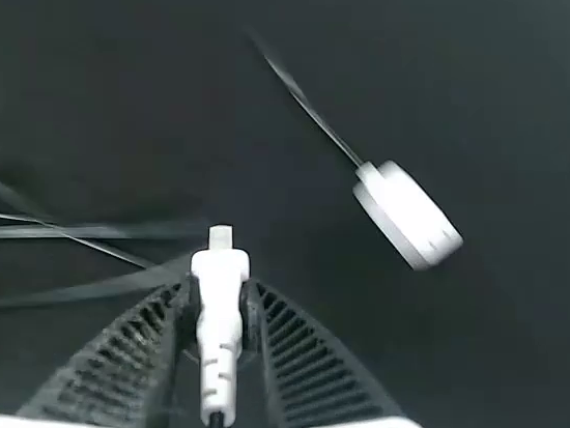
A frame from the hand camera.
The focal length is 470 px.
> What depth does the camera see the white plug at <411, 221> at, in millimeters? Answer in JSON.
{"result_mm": 277}
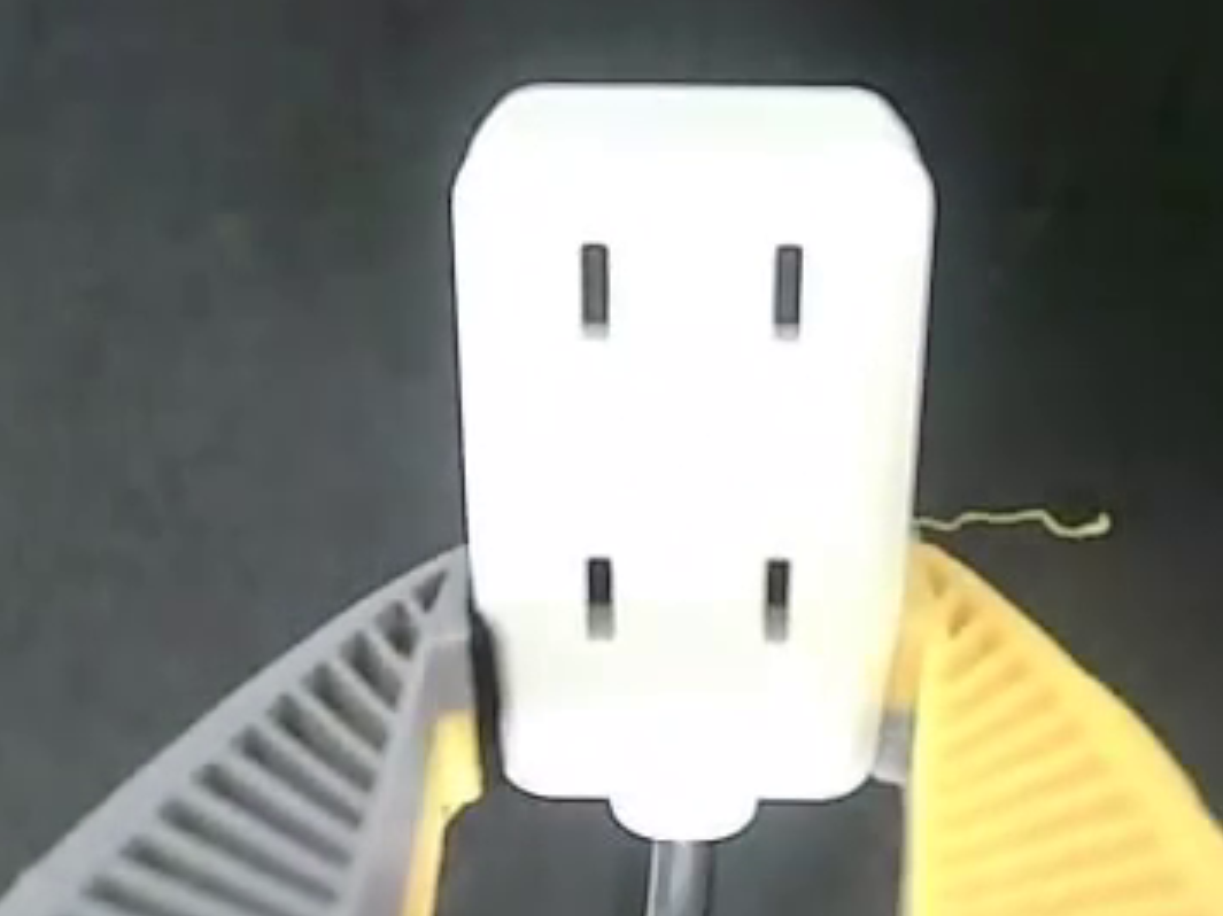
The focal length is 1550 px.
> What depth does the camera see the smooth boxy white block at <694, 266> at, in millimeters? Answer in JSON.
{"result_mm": 110}
